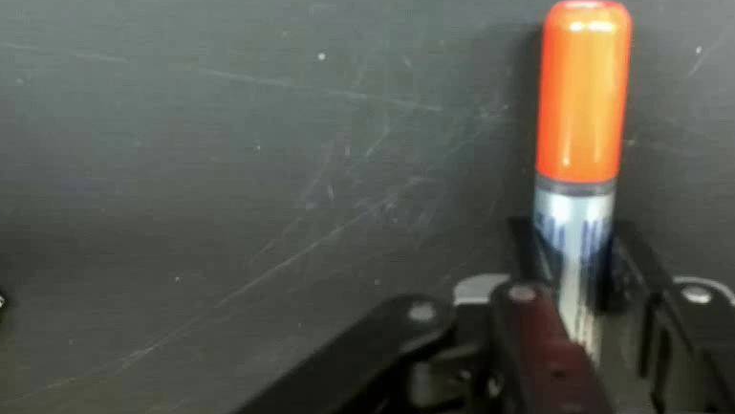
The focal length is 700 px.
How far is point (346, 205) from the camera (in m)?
0.180
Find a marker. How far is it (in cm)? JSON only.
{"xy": [579, 167], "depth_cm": 15.1}
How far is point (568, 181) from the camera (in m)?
0.152
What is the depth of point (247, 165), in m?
0.177
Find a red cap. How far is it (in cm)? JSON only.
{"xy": [585, 93], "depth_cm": 14.6}
